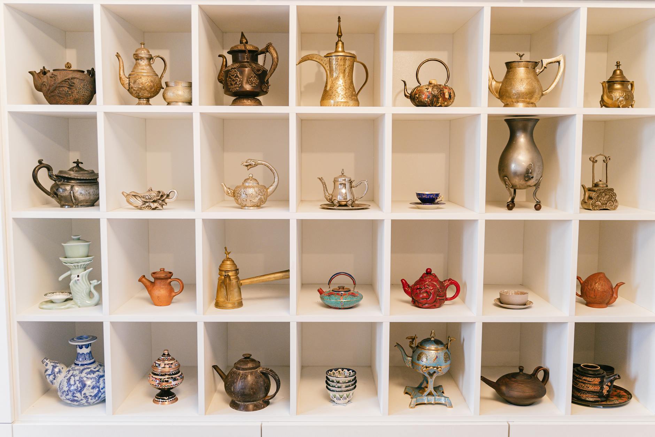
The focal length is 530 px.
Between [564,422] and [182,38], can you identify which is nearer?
[564,422]

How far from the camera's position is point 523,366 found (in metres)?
2.16

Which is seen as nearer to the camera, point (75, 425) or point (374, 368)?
point (75, 425)

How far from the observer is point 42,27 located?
6.21 ft

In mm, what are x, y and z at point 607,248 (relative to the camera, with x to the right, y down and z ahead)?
(1100, 116, 2082)

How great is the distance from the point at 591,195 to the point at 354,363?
1122 mm

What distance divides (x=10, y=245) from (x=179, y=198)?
628mm

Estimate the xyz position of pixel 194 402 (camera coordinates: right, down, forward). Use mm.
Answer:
(-472, 650, 1874)

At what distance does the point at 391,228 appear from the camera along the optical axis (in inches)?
86.0

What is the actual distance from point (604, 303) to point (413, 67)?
3.69 ft

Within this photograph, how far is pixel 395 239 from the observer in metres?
2.16

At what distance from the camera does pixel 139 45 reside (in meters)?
2.05

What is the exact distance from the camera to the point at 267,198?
2.08 m

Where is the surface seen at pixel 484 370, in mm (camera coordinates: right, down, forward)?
(643, 625, 2174)

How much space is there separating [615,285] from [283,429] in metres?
1.30

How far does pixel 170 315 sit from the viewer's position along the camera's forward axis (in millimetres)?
1761

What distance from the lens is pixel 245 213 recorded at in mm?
1734

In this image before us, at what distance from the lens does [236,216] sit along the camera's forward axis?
1.72 m

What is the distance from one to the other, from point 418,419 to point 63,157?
163 centimetres

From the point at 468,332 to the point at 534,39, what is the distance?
1157 millimetres

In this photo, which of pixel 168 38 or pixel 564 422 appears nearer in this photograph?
pixel 564 422
